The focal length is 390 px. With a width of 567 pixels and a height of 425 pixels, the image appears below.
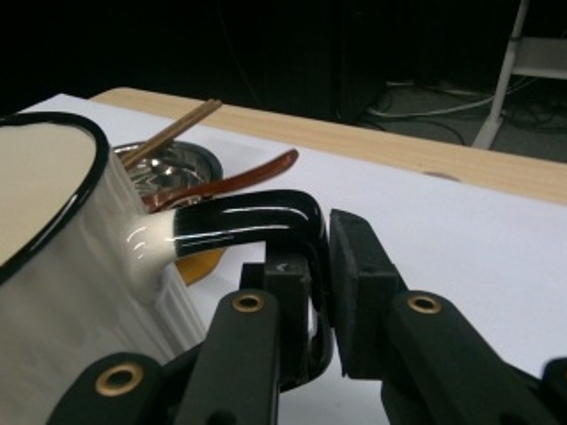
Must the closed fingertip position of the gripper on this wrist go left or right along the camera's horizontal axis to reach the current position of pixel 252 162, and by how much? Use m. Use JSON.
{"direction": "left", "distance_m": 0.037}

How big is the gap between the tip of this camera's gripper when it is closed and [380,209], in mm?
202

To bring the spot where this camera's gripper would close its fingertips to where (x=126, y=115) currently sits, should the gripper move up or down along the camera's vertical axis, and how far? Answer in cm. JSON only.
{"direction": "up", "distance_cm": 13.1}

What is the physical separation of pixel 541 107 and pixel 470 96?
0.344 meters

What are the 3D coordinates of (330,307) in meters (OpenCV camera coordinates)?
(0.010, 0.021, 0.086)

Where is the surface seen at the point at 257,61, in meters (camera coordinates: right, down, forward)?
(-0.107, -0.628, 1.593)

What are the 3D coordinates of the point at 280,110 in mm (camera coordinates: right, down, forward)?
(-13, -453, 1717)

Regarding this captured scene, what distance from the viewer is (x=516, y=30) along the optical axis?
159.2 centimetres

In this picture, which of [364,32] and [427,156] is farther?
[364,32]

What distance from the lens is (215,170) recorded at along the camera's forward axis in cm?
26.8

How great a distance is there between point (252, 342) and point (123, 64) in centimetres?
139.4

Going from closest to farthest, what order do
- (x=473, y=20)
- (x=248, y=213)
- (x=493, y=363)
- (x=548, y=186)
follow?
(x=493, y=363), (x=248, y=213), (x=548, y=186), (x=473, y=20)

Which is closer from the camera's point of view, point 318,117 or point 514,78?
point 318,117

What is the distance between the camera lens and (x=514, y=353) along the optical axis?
199 mm

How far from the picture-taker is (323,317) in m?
0.086

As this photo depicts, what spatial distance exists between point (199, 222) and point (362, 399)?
148 millimetres

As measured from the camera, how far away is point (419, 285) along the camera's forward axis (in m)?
0.239

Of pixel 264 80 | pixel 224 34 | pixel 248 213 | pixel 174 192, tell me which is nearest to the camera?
pixel 248 213

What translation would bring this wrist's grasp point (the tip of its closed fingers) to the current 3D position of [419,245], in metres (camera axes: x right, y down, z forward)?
(0.087, 0.016, 0.154)

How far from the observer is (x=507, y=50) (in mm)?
1655

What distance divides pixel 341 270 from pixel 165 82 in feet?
4.999

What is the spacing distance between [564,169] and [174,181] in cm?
35.5

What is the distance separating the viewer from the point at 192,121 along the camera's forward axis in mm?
326

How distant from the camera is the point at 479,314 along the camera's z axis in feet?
0.720

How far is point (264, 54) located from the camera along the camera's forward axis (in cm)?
157.0

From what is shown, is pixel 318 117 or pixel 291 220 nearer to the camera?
pixel 291 220

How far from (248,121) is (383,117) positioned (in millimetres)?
1651
